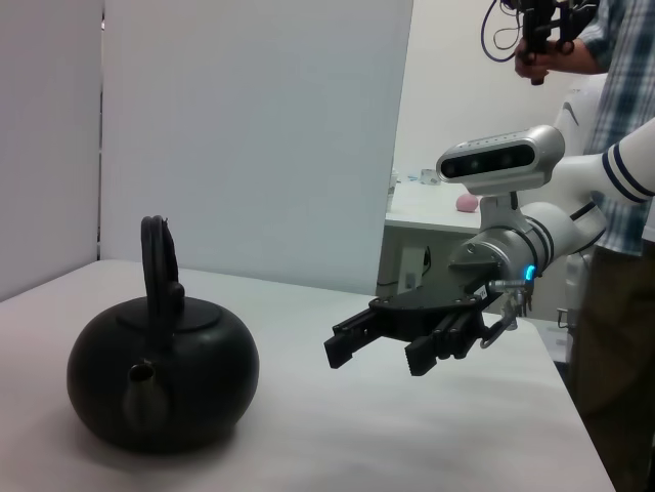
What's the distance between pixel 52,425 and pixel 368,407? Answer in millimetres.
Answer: About 243 millimetres apart.
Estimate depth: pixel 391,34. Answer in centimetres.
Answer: The depth is 76.1 centimetres.
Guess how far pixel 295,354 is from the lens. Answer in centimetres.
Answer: Roughly 61.7 centimetres.
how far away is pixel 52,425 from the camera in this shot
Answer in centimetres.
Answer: 45.0 centimetres from the camera.
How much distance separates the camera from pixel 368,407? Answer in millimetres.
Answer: Looks like 523 millimetres.
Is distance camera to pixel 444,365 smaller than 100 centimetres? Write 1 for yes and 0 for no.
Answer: 1
